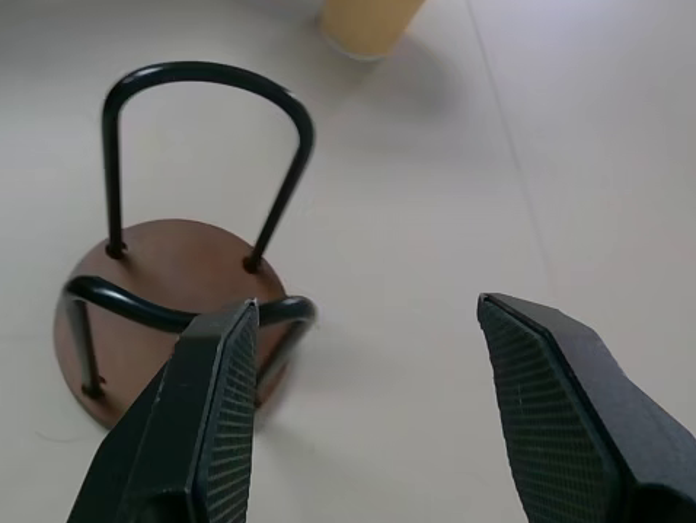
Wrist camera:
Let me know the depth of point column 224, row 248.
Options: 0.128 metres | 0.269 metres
0.269 metres

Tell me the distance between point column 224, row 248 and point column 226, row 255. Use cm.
0.4 centimetres.

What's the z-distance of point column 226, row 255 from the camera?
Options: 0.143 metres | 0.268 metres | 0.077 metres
0.268 metres

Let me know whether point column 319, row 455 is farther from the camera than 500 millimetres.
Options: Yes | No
No

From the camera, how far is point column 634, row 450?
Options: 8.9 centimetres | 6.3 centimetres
6.3 centimetres

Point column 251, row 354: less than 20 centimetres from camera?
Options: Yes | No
Yes

